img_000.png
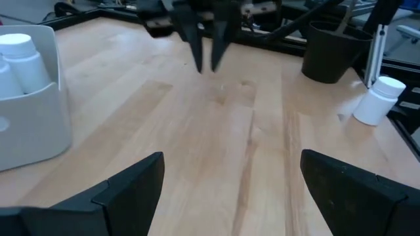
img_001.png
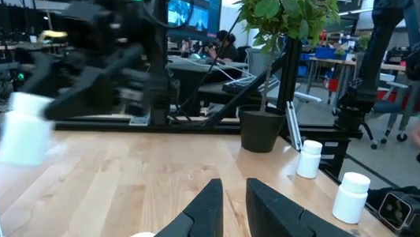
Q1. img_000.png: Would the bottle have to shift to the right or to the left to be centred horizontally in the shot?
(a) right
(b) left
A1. b

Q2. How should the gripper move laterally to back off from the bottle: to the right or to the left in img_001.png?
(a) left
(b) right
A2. a

